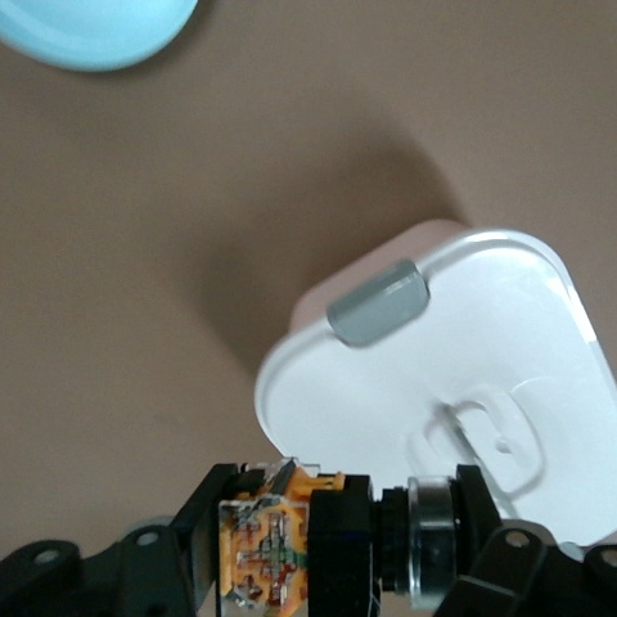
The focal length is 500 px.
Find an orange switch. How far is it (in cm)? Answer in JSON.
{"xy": [270, 550], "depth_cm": 12.7}
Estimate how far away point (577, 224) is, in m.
0.483
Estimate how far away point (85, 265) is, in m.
0.429
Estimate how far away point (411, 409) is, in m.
0.354
